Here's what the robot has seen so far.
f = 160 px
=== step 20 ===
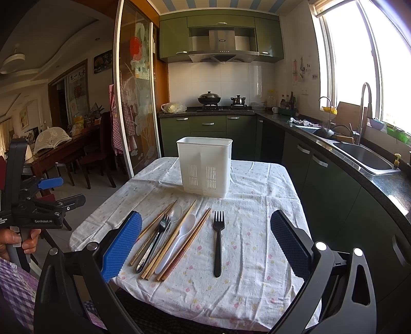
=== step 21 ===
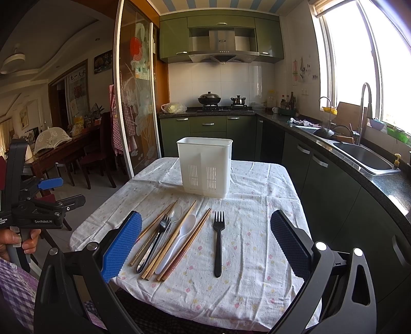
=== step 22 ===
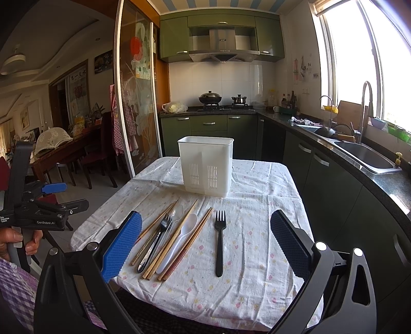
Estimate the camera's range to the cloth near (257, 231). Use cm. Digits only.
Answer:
32.1
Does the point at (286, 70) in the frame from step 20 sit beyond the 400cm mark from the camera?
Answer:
No.
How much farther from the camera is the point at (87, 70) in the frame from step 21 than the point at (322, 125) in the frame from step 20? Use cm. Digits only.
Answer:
98.1
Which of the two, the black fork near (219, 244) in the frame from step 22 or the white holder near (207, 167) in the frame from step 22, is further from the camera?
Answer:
white holder
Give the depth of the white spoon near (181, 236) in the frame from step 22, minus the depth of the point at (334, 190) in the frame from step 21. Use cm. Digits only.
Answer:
-20.2
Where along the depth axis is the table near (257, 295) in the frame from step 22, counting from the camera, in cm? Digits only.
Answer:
18.6
